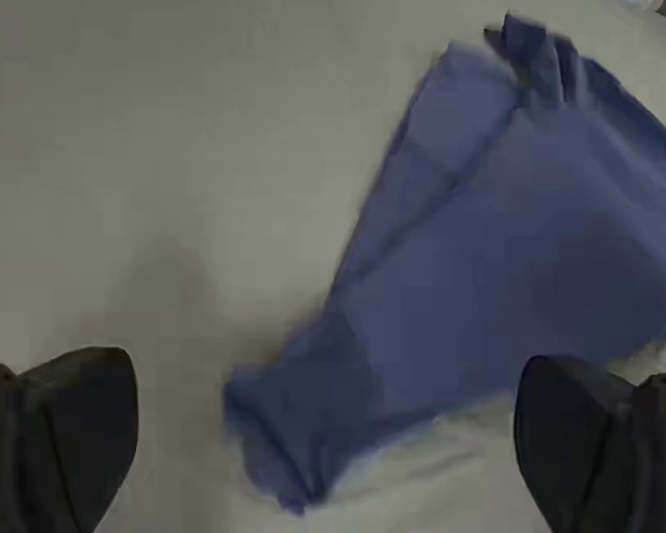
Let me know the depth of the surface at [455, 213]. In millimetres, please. 328 millimetres.
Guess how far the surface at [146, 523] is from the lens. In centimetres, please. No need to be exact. 19 centimetres.
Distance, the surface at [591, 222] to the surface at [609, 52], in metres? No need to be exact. 0.50 metres.
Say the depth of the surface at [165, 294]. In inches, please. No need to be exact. 10 inches.
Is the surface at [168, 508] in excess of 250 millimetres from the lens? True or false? False.
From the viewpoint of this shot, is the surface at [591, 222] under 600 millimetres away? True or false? True.
